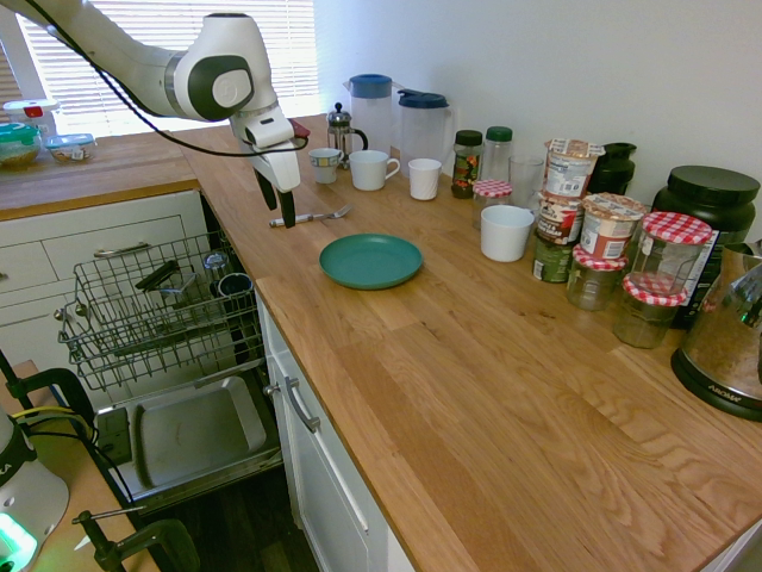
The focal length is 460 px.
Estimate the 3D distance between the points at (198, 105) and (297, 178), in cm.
18.4
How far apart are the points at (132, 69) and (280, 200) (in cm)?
28.5
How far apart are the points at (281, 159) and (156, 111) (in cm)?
19.2
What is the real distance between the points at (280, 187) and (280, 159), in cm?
4.7
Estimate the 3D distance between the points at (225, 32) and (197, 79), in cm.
9.0
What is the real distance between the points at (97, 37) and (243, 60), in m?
0.182
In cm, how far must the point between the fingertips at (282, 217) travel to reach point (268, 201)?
4.6
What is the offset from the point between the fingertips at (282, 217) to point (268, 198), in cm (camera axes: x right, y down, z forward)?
-3.0, -3.9, 0.7
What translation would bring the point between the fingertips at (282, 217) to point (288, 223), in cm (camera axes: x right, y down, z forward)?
2.0, 1.7, -4.3
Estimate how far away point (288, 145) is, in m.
0.736
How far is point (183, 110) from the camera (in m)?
0.647
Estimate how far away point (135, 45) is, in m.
0.647
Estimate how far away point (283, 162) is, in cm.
73.5
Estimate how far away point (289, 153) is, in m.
0.736
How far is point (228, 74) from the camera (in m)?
0.638
